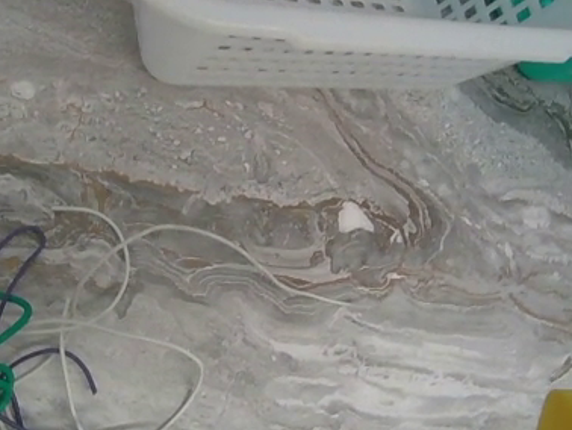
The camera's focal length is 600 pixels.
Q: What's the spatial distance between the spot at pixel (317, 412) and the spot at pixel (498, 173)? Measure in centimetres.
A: 19.6 centimeters
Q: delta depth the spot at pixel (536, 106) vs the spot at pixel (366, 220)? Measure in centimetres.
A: 9.4 centimeters
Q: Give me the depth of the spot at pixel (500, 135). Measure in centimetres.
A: 39.5 centimeters
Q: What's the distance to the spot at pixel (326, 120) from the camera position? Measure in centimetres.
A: 33.8 centimeters
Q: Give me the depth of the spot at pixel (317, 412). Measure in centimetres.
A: 27.7 centimeters
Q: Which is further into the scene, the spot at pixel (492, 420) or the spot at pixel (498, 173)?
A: The spot at pixel (498, 173)
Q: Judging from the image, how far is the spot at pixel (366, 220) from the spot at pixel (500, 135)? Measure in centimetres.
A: 12.8 centimeters
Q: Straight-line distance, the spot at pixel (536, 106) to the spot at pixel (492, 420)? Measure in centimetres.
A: 21.7 centimeters
